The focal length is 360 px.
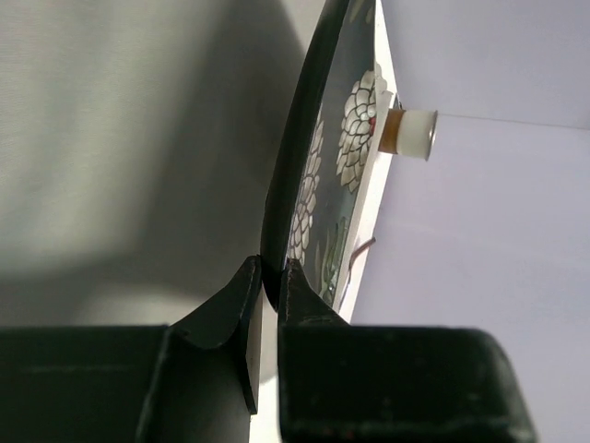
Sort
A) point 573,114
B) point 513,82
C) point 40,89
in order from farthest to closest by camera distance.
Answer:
point 573,114 > point 513,82 > point 40,89

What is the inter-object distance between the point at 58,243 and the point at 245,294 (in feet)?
0.288

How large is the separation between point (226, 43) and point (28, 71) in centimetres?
10.7

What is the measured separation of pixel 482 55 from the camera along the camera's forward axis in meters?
0.531

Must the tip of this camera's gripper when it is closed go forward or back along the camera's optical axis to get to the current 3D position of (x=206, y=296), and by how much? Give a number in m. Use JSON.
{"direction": "forward", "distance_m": 0.087}

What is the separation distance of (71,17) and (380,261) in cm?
71.4

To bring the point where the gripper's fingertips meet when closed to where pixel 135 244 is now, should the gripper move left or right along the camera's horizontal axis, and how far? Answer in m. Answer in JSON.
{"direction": "left", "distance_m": 0.068}

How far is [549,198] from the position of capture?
2.174ft

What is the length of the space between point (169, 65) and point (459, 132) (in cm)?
71.0

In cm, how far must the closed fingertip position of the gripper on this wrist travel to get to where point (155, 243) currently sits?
7.3

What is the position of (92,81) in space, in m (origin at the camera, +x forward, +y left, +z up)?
(0.132, 0.072, 0.053)

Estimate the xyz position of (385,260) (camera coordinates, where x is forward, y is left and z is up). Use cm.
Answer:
(76.0, -20.5, -7.5)

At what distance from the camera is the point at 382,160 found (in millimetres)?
659

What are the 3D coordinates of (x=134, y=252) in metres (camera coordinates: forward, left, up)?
(0.175, 0.075, -0.013)

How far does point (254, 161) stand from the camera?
0.817ft

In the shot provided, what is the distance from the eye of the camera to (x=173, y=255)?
0.200 meters

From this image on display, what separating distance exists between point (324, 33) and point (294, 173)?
60mm

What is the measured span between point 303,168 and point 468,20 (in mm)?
470

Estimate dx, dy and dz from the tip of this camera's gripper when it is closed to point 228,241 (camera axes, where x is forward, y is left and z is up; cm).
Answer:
(9.5, 3.5, 0.6)

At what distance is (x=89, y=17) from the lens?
0.405 ft

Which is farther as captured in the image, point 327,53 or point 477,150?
point 477,150

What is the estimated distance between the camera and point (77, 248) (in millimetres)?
148

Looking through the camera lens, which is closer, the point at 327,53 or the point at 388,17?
the point at 327,53

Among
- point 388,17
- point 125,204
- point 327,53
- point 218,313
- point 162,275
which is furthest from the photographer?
point 388,17

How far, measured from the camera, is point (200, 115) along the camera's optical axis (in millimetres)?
190

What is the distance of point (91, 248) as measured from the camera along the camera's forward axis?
0.153m
